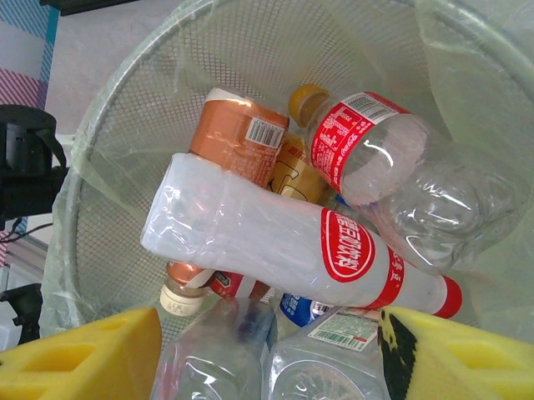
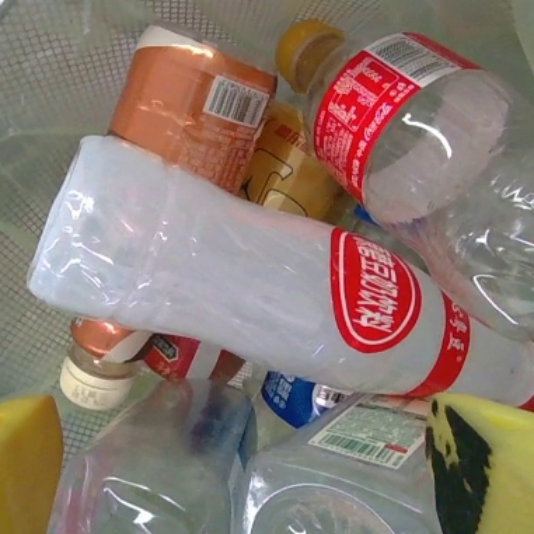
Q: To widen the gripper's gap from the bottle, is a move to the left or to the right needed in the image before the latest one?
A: left
